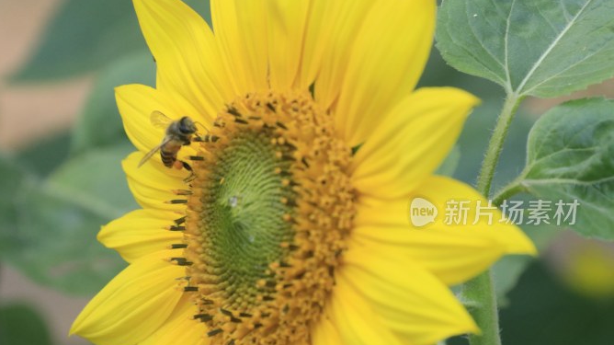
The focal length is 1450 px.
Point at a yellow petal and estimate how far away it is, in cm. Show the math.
Position in the image: (440, 235)
Opposite edges: (356, 219), (534, 247)
Span in pixels = √((534 − 356)² + (247 − 219)²) = 180 px
Real span ≈ 4.2 cm
Depth = focal length × real span ÷ span in pixels = 1450 × 4.2 ÷ 180 = 33.8 cm
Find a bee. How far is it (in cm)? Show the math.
Position in the image: (172, 139)
Opposite edges: (168, 166), (174, 120)
Span in pixels = √((174 − 168)² + (166 − 120)²) = 46 px
Real span ≈ 1.3 cm
Depth = focal length × real span ÷ span in pixels = 1450 × 1.3 ÷ 46 = 41.0 cm
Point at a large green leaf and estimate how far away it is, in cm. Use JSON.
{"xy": [26, 208], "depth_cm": 56.7}
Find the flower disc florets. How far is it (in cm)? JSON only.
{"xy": [267, 221], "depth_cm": 38.0}
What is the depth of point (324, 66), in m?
0.374
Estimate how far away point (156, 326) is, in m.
0.394
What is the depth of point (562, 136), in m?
0.368
